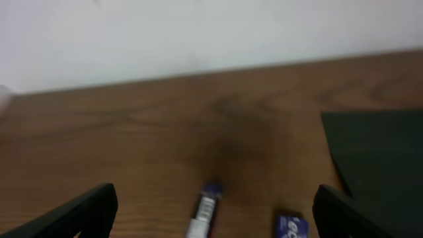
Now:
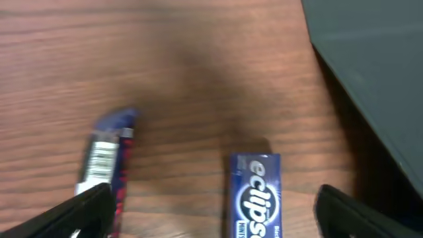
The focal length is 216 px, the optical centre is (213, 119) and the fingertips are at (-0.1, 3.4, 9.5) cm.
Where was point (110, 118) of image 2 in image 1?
[210, 186]
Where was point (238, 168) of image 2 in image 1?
[281, 224]
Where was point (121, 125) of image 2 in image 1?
[217, 190]
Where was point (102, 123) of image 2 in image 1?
[206, 188]
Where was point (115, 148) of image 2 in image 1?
[213, 202]
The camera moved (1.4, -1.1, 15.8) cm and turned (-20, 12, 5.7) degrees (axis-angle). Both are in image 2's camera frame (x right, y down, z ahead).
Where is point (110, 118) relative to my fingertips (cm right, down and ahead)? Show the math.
In image 1: (210, 186)
Lens distortion: small
Without the rotation = (210, 186) rotated by (20, -12, -5.7) degrees = (168, 111)
Parallax in x = 168 - 110 = 58 px
Pixels from centre = 168 - 213 = -45 px
Depth = (focal length * move right - pixels from centre * move ahead) / parallax = (216 * 1.4 - (-45) * 15.8) / 58 = (302.4 - (-711)) / 58 = 1013.4 / 58 = 17.5 cm
Right of the camera = (x - centre x) * depth / focal length = (110 - 213) * 17.5 / 216 = -8.3 cm
Down from the camera = (y - centre y) * depth / focal length = (118 - 119) * 17.5 / 216 = -0.1 cm
From the fingertips = (right, down, depth) - fingertips = (-8.3, -0.1, 17.5) - (-0.1, 3.4, 9.5) = (-8.2, -3.5, 8.0) cm
Between the fingers? no
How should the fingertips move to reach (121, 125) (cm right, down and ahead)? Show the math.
In image 1: (217, 190)
Lens distortion: small
Without the rotation = (217, 190) rotated by (20, -12, -5.7) degrees = (175, 114)
Parallax in x = 175 - 121 = 54 px
Pixels from centre = 175 - 213 = -38 px
Depth = (focal length * move right - pixels from centre * move ahead) / parallax = (216 * 1.4 - (-38) * 15.8) / 54 = (302.4 - (-600.4)) / 54 = 902.8 / 54 = 16.7 cm
Right of the camera = (x - centre x) * depth / focal length = (121 - 213) * 16.7 / 216 = -7.1 cm
Down from the camera = (y - centre y) * depth / focal length = (125 - 119) * 16.7 / 216 = 0.5 cm
From the fingertips = (right, down, depth) - fingertips = (-7.1, 0.5, 16.7) - (-0.1, 3.4, 9.5) = (-7.0, -2.9, 7.2) cm
Between the fingers? no
